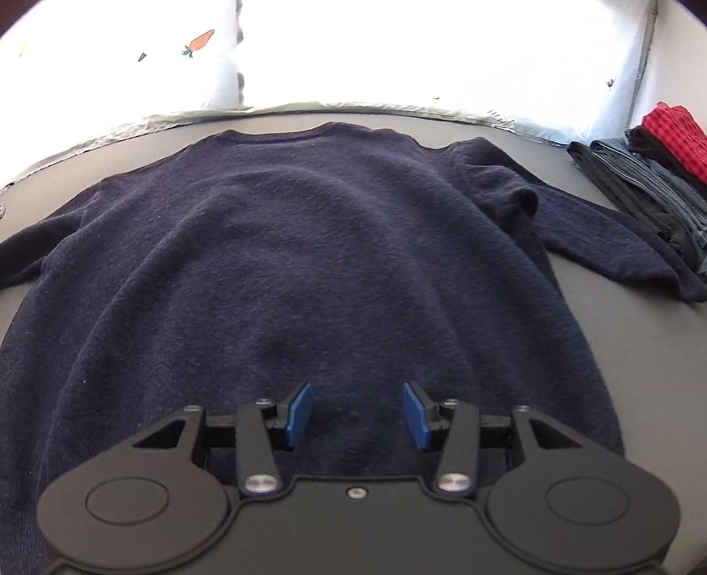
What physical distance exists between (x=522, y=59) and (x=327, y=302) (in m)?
0.631

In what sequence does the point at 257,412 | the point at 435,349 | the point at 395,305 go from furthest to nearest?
the point at 395,305
the point at 435,349
the point at 257,412

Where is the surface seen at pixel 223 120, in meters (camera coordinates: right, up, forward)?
(-0.245, 0.334, 0.481)

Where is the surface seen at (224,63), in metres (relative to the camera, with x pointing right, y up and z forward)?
(-0.234, 0.416, 0.410)

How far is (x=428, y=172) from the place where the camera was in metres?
0.296

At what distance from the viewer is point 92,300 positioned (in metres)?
0.196

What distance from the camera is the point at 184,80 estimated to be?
16.45 inches

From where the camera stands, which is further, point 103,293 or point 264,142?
point 264,142

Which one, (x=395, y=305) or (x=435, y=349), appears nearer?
(x=435, y=349)

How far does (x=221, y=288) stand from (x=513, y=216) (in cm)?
23.9

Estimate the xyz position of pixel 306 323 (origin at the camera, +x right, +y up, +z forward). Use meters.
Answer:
(-0.032, -0.009, 0.192)

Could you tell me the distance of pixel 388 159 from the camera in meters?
0.329

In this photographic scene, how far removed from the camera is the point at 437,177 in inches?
11.27

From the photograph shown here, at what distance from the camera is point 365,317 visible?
19.9cm

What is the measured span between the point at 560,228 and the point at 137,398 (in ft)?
1.292

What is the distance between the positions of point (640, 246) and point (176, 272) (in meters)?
0.468

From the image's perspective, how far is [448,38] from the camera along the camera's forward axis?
0.427m

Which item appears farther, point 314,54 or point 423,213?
point 314,54

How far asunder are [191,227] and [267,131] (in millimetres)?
283

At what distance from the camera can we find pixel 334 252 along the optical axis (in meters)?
0.238

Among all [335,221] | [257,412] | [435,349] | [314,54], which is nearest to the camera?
[257,412]

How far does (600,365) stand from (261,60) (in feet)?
2.030

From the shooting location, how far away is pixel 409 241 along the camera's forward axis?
0.247 m
